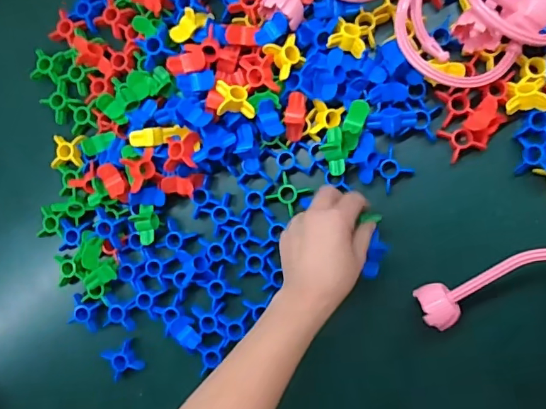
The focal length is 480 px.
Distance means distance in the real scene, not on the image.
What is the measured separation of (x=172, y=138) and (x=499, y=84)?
37.8cm

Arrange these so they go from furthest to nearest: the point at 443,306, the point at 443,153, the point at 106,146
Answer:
the point at 106,146 > the point at 443,153 > the point at 443,306

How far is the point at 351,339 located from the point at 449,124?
0.933ft

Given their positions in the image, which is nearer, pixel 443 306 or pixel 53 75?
pixel 443 306

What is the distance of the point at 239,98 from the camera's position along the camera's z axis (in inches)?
20.75

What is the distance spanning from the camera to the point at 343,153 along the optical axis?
1.735ft

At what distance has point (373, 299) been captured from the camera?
0.59m

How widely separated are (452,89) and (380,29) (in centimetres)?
11.4

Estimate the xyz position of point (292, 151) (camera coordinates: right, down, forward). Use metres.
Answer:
(0.024, -0.063, 0.565)

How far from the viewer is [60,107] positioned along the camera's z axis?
0.62 metres

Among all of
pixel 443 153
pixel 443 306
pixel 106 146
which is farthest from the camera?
pixel 106 146

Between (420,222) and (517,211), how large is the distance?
0.11m

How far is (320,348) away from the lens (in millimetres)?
590

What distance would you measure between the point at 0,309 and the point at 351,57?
0.59m

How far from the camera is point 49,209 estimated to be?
621 mm

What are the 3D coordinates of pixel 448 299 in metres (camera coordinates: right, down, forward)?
(0.187, 0.102, 0.498)

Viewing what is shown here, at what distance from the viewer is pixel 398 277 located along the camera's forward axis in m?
0.58

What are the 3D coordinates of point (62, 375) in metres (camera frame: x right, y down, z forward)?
(-0.287, 0.234, 0.664)

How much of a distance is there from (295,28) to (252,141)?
5.28 inches

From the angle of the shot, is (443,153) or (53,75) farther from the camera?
(53,75)

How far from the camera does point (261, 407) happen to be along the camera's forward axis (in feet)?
1.20

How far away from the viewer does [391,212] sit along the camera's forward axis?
0.57m
